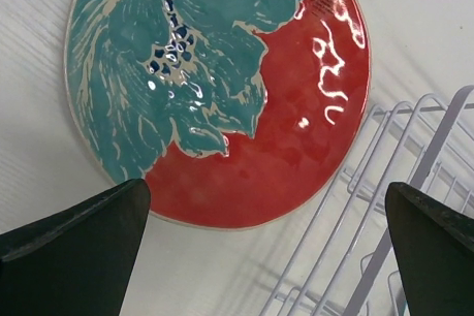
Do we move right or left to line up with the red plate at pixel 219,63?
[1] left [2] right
1
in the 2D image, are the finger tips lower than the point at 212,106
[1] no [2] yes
2
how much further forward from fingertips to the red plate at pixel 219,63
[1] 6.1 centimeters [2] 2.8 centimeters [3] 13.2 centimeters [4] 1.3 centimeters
3
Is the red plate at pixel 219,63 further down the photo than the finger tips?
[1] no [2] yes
1
